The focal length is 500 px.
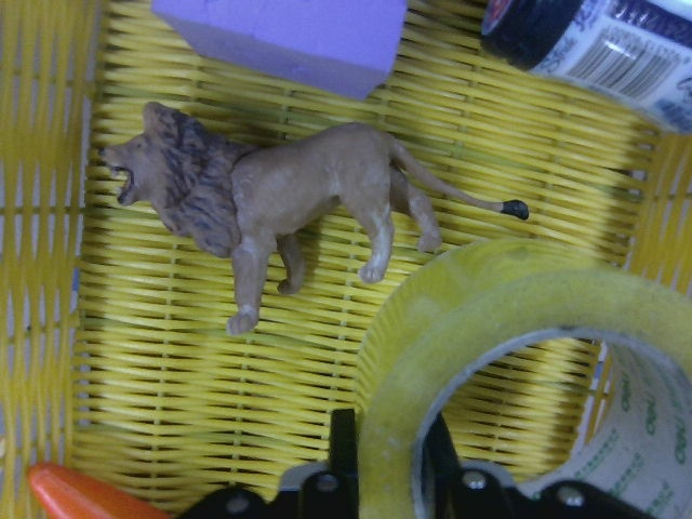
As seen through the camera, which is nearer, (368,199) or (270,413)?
(368,199)

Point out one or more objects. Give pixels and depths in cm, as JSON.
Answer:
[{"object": "tape", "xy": [487, 325], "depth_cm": 11.9}, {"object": "toy lion", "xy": [292, 184], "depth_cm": 16.1}]

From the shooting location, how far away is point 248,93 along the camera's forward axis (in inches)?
7.13

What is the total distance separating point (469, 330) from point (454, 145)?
0.095 meters

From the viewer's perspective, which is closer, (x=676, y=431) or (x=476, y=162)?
(x=676, y=431)

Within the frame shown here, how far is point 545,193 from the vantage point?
197 mm

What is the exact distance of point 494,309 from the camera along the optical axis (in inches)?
4.65

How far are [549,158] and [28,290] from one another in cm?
19.6

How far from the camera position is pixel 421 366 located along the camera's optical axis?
123 millimetres

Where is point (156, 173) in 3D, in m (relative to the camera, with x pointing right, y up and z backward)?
(-0.059, 0.027, -0.156)

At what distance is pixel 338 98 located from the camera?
184mm

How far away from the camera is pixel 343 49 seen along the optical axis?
0.411 feet

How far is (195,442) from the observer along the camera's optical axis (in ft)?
0.672

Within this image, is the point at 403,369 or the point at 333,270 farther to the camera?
the point at 333,270

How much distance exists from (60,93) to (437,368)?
151mm

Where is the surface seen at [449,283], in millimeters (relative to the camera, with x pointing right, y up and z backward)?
(28, -6, -138)

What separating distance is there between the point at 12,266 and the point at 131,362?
0.056m

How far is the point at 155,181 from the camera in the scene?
156 mm
